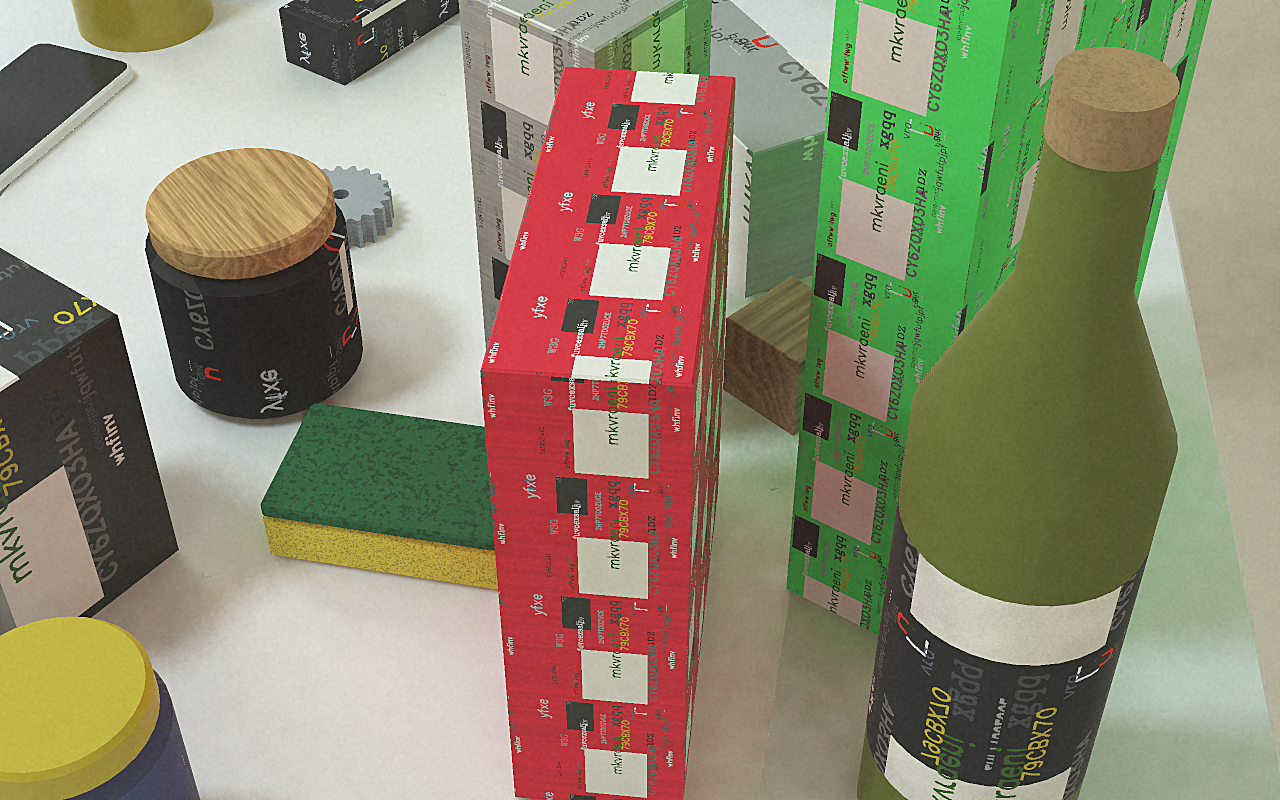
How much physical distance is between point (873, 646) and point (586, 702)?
0.145 metres

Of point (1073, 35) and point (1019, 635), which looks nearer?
point (1019, 635)

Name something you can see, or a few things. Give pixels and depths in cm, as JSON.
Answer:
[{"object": "sponge", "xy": [385, 496], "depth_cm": 69.8}, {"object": "jar", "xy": [254, 282], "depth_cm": 72.2}]

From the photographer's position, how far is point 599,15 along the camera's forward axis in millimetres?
639

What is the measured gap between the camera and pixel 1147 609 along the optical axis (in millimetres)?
693

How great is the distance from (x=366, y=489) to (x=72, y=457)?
116mm

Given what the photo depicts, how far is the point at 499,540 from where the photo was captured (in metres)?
0.535

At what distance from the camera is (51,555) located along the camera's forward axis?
0.655 meters

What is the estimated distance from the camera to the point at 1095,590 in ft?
1.627

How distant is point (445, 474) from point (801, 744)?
0.181 m

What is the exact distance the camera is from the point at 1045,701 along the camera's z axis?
527 mm

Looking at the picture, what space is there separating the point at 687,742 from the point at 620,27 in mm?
260

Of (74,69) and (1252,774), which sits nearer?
(1252,774)

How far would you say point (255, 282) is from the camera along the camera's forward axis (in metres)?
0.722

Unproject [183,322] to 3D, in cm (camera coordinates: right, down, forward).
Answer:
(-19.5, -3.3, 73.9)

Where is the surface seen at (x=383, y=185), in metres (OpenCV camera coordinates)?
(-0.130, -0.109, 0.881)

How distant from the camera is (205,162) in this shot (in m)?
0.759
